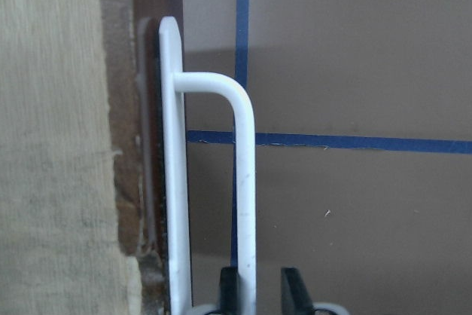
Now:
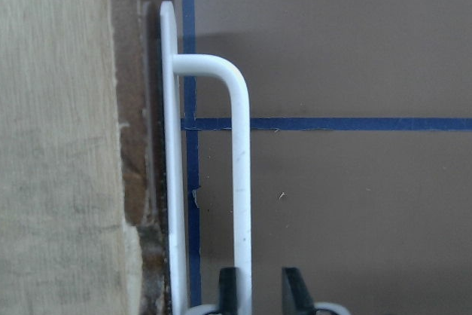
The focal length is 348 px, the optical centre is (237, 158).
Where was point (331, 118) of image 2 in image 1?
[382, 138]
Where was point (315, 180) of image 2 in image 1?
[363, 199]
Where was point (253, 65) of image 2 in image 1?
[305, 82]
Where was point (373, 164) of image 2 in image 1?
[422, 186]
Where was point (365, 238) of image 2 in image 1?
[410, 260]
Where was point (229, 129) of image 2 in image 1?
[277, 144]
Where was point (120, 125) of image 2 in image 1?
moved
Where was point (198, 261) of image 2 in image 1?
hidden
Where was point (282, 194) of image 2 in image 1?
[328, 211]
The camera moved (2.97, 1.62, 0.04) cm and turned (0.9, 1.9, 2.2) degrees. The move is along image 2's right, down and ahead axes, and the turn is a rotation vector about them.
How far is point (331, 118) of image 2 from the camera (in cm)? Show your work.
Match in image 1: (382, 138)
Lens distortion: small
Corrected for the turn = (382, 138) rotated by (-0.9, -1.9, -2.2) degrees = (368, 138)
Shift in x = 368 - 331 = 37 px
Pixels from centre = 368 - 237 = 131 px
Depth = (focal length × move right - pixels from centre × move ahead) / shift = (348 × 2.97 - 131 × 0.04) / 37 = (1033.56 - 5.24) / 37 = 1028.32 / 37 = 27.8 cm
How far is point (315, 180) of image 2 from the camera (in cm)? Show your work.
Match in image 1: (363, 199)
Lens distortion: small
Corrected for the turn = (363, 199) rotated by (-0.9, -1.9, -2.2) degrees = (352, 199)
Shift in x = 352 - 315 = 37 px
Pixels from centre = 352 - 237 = 115 px
Depth = (focal length × move right - pixels from centre × move ahead) / shift = (348 × 2.97 - 115 × 0.04) / 37 = (1033.56 - 4.6) / 37 = 1028.96 / 37 = 27.8 cm
